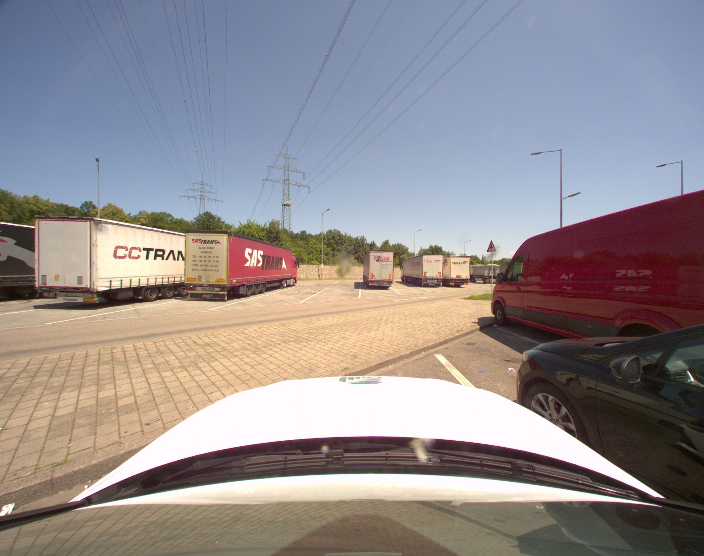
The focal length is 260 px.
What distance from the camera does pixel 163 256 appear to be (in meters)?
15.4

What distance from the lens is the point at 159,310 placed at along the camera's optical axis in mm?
12035

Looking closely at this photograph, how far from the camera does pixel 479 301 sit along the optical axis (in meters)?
13.8

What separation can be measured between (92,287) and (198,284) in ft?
14.4

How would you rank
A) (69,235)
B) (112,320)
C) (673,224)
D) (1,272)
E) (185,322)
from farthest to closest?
1. (1,272)
2. (69,235)
3. (112,320)
4. (185,322)
5. (673,224)

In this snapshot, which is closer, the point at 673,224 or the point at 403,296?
the point at 673,224

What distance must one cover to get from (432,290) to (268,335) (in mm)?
22631

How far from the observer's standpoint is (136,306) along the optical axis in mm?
12962

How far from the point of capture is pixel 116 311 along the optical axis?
11.5m

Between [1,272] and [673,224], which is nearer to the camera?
[673,224]

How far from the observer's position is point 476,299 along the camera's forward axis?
14637mm

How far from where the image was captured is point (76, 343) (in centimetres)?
597

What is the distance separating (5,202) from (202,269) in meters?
111

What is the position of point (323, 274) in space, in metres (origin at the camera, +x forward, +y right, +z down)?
(49.42, -6.18, -0.38)

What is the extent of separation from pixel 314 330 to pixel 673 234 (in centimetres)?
643

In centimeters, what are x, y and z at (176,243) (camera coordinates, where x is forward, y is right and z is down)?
(1646, -1127, -204)

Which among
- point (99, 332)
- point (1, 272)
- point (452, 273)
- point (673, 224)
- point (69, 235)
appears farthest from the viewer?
point (452, 273)

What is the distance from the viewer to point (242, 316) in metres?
9.96

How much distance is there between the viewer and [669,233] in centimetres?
339

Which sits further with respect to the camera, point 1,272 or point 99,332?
point 1,272

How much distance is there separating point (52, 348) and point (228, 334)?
3447 mm

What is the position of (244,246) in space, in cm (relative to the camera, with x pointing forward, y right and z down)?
(1711, -727, -191)

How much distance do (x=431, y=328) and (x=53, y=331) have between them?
10684mm
